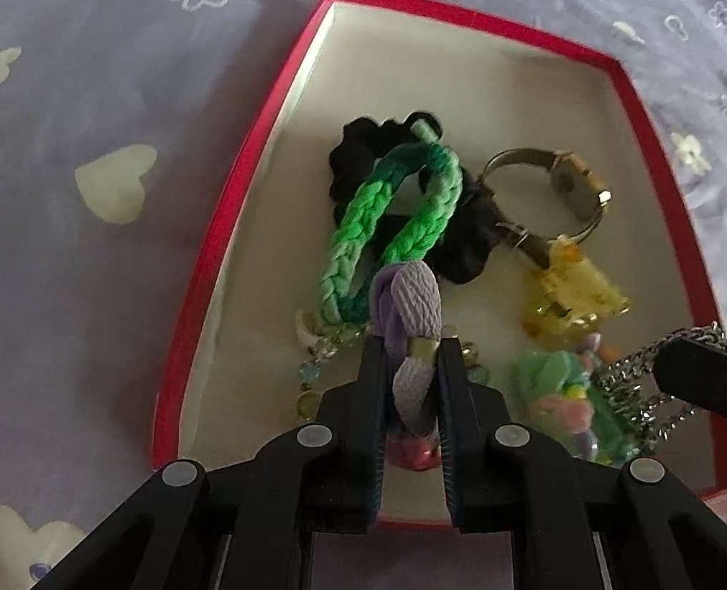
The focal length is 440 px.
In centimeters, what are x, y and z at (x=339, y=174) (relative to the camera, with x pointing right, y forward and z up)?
(-1.0, 17.9, 4.9)

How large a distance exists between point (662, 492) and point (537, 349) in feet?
0.357

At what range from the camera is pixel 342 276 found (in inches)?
5.82

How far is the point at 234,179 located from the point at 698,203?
285 mm

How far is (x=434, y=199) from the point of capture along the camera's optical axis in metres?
0.155

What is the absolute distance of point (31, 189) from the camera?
0.482 feet

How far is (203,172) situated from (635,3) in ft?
1.579

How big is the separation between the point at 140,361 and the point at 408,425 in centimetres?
8.9

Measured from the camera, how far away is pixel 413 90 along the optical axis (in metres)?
0.226

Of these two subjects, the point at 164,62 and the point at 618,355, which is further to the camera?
the point at 164,62

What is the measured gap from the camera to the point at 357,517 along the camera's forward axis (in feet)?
0.236

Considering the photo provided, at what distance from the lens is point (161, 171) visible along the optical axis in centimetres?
16.4

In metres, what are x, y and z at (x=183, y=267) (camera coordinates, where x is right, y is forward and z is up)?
(-0.065, 0.152, 0.009)

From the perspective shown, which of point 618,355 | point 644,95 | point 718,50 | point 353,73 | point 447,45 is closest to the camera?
point 618,355

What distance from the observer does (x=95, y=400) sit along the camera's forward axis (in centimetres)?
12.2

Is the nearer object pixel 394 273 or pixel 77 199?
pixel 394 273

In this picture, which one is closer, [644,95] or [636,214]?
[636,214]

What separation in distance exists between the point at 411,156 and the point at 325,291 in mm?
60

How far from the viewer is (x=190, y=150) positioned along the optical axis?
17.2cm

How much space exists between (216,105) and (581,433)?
20.2cm

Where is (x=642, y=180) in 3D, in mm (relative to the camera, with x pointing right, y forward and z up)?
(161, 214, 63)

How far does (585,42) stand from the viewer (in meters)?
0.282

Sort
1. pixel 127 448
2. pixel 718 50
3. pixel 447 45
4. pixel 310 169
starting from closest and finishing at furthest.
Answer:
1. pixel 127 448
2. pixel 310 169
3. pixel 447 45
4. pixel 718 50
